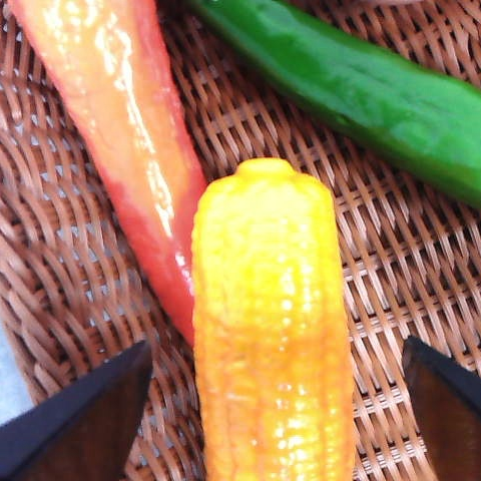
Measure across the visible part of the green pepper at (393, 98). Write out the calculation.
Physical span: about 2.8 cm
Edges: (373, 146), (410, 61)
Apparent span = sqrt((410 - 373)^2 + (146 - 61)^2) = 93 px
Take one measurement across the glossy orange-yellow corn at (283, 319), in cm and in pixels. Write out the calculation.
Physical span: about 4.5 cm
Edges: (193, 324), (347, 317)
Apparent span = sqrt((347 - 193)^2 + (324 - 317)^2) = 154 px
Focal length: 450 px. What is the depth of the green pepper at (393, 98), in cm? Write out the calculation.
Distance from the camera = focal length * physical span / apparent span = 450 * 2.8 / 93 = 13.5 cm
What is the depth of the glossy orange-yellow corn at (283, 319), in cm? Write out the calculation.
Distance from the camera = focal length * physical span / apparent span = 450 * 4.5 / 154 = 13.1 cm
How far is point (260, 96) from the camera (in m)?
0.17
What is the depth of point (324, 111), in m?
0.15
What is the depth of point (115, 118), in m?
0.14
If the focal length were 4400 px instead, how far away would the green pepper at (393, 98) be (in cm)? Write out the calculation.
Distance from the camera = focal length * physical span / apparent span = 4400 * 2.8 / 93 = 132.5 cm
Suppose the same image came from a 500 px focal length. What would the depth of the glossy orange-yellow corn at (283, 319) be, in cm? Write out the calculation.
Distance from the camera = focal length * physical span / apparent span = 500 * 4.5 / 154 = 14.6 cm
